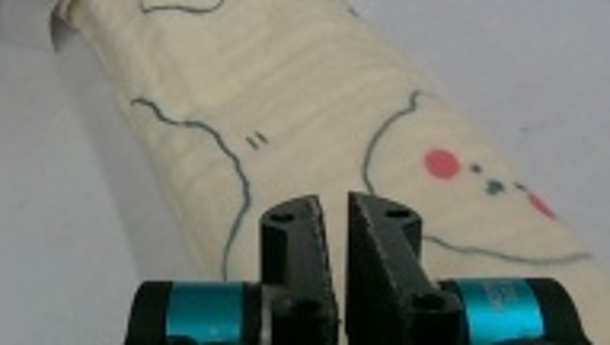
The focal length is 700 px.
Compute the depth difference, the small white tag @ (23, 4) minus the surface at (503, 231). around 13.9 centimetres
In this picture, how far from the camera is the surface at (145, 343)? around 7.8 centimetres
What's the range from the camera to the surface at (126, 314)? around 17.5 centimetres
